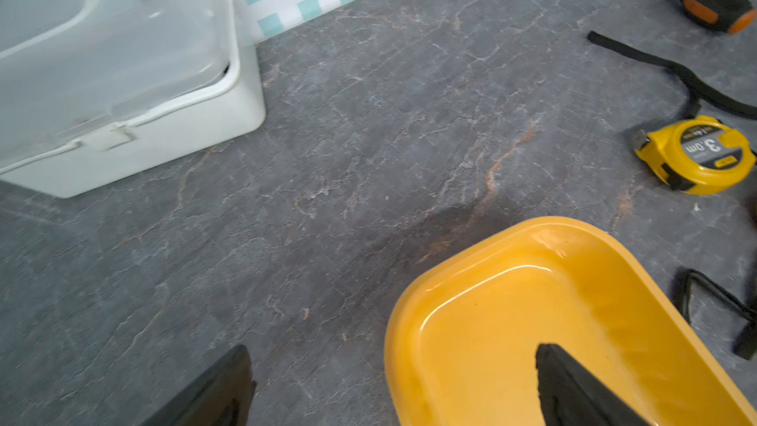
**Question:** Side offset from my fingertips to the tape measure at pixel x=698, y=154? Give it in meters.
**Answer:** right by 0.243 meters

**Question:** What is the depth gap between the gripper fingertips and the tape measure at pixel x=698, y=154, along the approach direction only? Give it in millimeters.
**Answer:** approx. 154 millimeters

